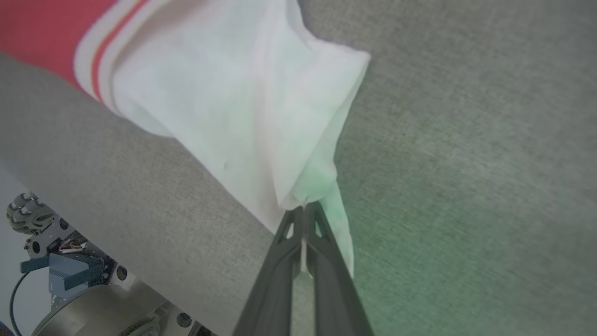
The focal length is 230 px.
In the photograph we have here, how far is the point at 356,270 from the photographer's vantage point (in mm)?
107

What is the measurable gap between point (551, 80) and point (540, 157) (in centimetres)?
2.9

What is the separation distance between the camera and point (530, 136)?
0.281 ft

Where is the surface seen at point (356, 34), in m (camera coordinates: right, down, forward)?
(0.025, -0.056, 0.096)

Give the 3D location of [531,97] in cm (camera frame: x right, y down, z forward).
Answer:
(9.0, -2.7, 8.4)

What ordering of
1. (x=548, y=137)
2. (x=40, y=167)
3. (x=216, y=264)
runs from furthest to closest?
(x=40, y=167) → (x=216, y=264) → (x=548, y=137)

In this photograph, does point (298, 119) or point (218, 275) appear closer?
point (298, 119)

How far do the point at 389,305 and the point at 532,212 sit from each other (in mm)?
71

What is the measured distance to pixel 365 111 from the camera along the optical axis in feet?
0.322

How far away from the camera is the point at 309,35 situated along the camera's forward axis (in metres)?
0.097

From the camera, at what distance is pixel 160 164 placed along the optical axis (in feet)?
0.415

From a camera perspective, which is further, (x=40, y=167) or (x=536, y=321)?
(x=40, y=167)

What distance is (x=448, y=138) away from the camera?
3.63 inches

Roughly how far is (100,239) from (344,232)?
15.5 cm

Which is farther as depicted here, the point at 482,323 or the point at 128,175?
the point at 128,175

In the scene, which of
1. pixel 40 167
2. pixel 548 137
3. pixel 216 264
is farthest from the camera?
pixel 40 167

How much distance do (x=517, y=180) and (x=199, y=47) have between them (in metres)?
0.147

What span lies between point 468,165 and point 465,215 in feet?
0.068

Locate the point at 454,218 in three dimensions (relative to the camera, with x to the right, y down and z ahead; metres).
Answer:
(0.066, 0.021, 0.095)

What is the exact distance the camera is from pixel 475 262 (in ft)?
0.311

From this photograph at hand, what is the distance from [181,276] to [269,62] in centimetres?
12.7

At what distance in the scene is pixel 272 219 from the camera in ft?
0.373

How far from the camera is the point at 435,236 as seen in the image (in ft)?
0.319
